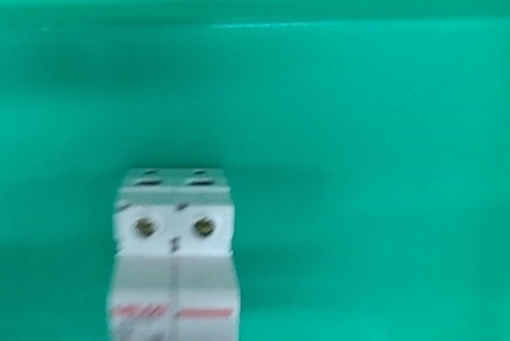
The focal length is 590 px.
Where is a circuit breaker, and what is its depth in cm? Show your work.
Pixel: (176, 319)
Edge pixels: (109, 305), (238, 305)
Apparent span = 238 - 109 = 129 px
Physical span ≈ 3.6 cm
Distance from the camera = focal length · physical span / apparent span = 590 · 3.6 / 129 = 16.5 cm
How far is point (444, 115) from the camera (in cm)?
20.8
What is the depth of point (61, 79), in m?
0.21
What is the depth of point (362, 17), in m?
0.20
